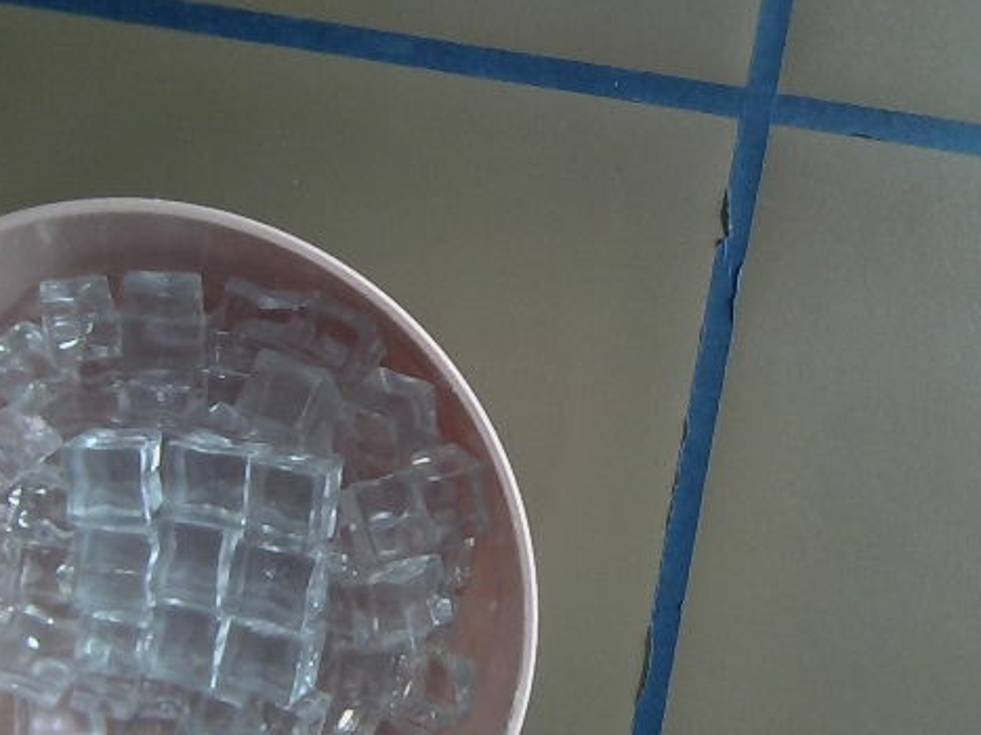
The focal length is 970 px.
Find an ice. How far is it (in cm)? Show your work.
Location: (110, 463)
Opposite edges: (112, 429), (112, 523)
Apparent span = 523 - 429 = 94 px
Real span ~ 2.8 cm
Distance = focal length * real span / apparent span = 970 * 2.8 / 94 = 28.9 cm
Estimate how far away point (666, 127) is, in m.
0.326
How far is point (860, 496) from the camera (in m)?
0.333
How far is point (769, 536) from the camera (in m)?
0.335
